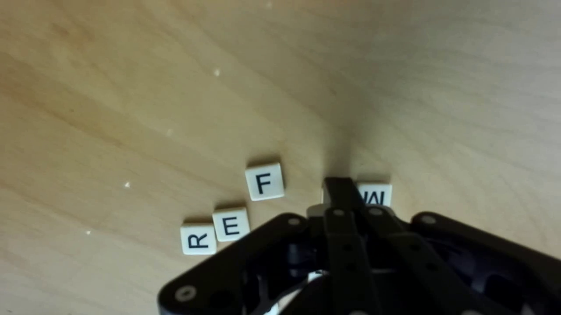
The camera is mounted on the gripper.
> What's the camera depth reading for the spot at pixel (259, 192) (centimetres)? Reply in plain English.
It's about 17.3 cm away.
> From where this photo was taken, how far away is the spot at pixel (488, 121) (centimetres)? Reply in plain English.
16.6 cm, roughly.
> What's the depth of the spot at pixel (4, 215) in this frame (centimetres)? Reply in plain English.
Somewhere near 18.2 cm.
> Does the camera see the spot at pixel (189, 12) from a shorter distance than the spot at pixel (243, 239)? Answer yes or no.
no
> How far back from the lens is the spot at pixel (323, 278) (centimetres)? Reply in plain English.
It's about 9.4 cm away.
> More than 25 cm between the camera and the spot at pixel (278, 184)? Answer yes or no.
no
